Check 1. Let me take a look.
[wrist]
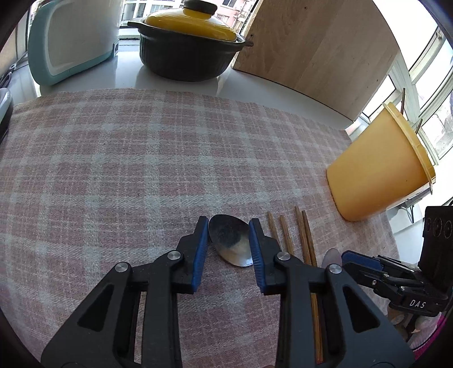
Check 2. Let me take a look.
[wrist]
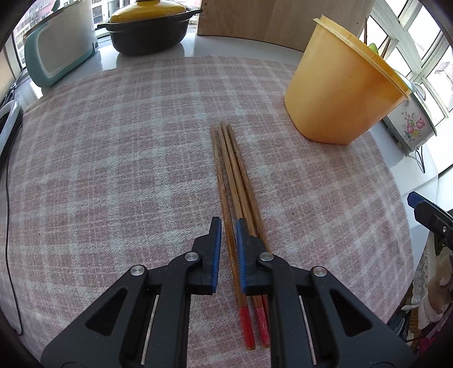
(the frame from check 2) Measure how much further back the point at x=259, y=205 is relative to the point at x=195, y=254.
Roughly 7.6 centimeters
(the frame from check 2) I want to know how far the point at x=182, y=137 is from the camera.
Roughly 16.7 centimeters
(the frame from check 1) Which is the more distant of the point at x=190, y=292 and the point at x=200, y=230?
The point at x=200, y=230
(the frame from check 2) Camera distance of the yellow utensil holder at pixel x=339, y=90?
Roughly 12.8 centimeters
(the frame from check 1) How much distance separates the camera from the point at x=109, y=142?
Roughly 12.7 centimeters
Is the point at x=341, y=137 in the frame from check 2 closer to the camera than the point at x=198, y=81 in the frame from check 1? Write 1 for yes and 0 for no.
1
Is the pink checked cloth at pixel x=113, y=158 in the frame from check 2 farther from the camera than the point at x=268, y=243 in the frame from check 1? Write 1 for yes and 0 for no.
1
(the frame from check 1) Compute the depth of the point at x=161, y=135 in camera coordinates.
Roughly 15.3 centimeters
